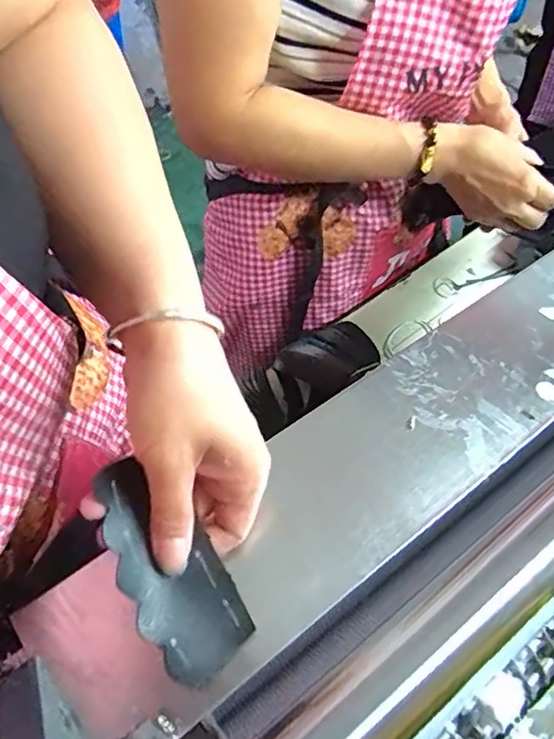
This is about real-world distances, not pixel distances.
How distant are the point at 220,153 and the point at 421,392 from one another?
10.75 inches

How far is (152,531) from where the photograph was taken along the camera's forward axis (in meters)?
0.276

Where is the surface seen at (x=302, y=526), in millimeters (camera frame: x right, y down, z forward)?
(15, 91, 321)

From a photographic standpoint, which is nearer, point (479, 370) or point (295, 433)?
point (295, 433)

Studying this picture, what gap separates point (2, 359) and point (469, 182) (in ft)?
1.423

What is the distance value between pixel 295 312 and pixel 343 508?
36.6cm

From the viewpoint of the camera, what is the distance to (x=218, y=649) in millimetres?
275

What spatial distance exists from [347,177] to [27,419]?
357 millimetres

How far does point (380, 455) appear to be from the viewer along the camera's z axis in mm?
345

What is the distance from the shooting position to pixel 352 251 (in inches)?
23.79

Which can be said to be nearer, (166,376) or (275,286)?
(166,376)

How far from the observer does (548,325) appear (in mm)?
410

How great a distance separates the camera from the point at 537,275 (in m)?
0.441

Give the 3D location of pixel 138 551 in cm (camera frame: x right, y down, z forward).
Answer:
(-6.9, 9.1, 27.7)

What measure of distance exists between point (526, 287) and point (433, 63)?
19.7 centimetres

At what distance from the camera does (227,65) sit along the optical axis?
0.420m

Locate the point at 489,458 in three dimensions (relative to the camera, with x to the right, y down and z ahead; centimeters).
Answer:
(13.3, 5.6, 34.8)

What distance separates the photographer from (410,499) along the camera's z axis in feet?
1.082

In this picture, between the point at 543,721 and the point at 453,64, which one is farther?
the point at 453,64

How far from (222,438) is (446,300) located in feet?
1.595

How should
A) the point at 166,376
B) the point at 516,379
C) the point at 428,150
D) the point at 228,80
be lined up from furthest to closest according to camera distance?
the point at 428,150
the point at 228,80
the point at 516,379
the point at 166,376

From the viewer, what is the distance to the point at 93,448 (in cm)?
41.1

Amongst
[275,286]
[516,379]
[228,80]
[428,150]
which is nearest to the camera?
[516,379]
